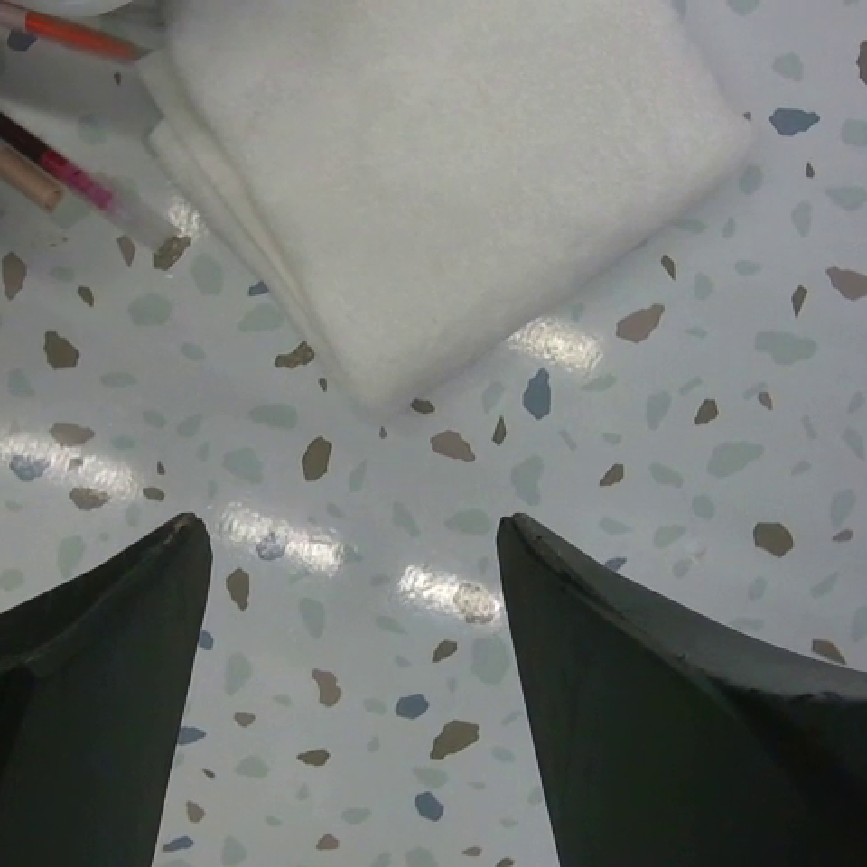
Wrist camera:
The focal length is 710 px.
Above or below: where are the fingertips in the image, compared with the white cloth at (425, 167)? The fingertips appear below the white cloth at (425, 167) in the image.
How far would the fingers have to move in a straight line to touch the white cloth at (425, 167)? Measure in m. Something like 0.181 m.
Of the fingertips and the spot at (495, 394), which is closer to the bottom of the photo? The fingertips are closer to the bottom edge than the spot at (495, 394).
